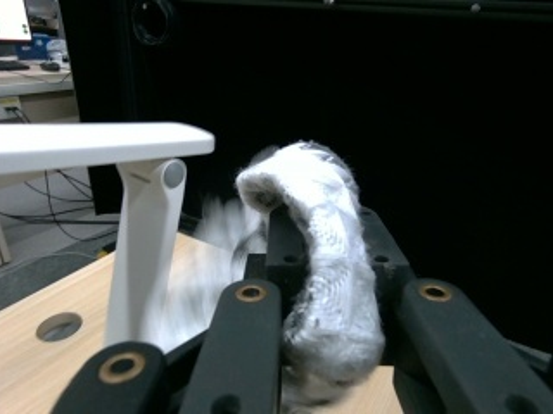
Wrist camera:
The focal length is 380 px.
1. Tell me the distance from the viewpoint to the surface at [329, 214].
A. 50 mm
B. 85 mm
B
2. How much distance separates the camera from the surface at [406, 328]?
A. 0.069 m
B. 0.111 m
A
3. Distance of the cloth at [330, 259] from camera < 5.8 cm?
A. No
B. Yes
A
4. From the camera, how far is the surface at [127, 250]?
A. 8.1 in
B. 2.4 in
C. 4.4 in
A
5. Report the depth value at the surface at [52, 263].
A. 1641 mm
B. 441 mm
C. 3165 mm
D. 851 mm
A
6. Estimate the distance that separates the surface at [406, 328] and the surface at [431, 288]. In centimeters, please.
1.0 cm
